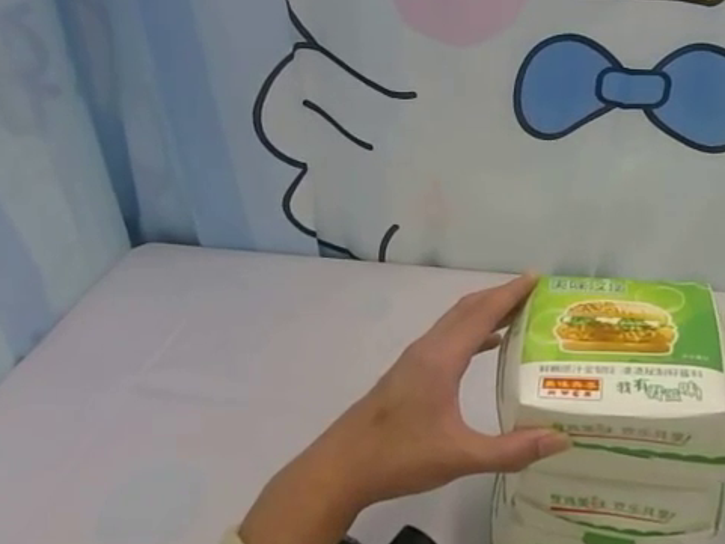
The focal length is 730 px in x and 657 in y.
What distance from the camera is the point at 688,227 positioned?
0.648 metres

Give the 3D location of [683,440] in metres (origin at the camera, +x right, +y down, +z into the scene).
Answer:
(0.153, 0.089, 0.343)

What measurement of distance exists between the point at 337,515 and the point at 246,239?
17.24 inches

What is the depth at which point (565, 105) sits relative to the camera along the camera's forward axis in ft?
1.986

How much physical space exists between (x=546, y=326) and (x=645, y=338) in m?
0.053

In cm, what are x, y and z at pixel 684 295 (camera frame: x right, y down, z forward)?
(17.9, 1.6, 39.1)

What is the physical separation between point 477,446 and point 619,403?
0.073 metres

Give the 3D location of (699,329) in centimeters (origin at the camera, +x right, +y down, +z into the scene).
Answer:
(17.7, 3.5, 36.8)

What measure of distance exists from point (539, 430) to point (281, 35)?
1.422 feet

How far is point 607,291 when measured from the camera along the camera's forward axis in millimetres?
409

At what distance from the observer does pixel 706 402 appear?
0.336 m

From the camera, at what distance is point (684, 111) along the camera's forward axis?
583 millimetres

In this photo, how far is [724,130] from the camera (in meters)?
0.570

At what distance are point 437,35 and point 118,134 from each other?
0.354m

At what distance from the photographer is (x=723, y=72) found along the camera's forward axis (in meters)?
0.540

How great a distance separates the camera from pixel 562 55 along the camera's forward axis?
1.910ft

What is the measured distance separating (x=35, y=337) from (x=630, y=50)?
572 mm

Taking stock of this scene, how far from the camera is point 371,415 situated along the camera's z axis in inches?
15.75
